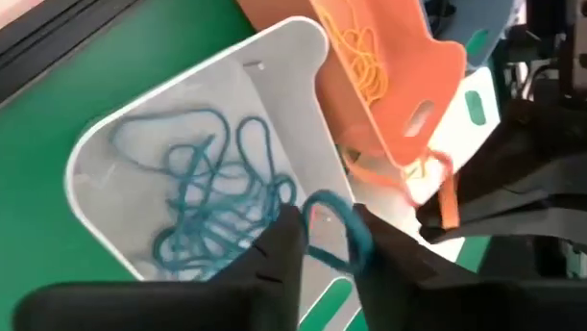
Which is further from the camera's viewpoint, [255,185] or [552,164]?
[255,185]

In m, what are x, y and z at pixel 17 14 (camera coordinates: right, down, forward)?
(-0.119, -0.065, 0.133)

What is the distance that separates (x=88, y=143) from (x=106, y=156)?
0.035 ft

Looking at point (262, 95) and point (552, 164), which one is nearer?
point (552, 164)

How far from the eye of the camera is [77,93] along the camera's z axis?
15.9 cm

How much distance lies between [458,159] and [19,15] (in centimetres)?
42.2

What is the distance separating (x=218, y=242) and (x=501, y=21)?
360mm

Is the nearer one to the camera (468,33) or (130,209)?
(130,209)

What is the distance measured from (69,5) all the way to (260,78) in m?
0.111

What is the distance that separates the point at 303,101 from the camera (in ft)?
0.675

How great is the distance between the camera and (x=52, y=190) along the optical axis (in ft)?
0.523

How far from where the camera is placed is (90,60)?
0.159 m

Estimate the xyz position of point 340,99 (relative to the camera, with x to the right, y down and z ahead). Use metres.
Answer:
(0.031, -0.043, 0.205)

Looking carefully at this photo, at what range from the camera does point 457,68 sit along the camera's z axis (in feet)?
0.906

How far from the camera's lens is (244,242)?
9.57 inches

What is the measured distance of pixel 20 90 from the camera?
14.0 cm

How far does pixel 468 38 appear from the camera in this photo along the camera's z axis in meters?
0.333

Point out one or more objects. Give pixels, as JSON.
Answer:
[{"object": "teal band", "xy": [345, 219]}]
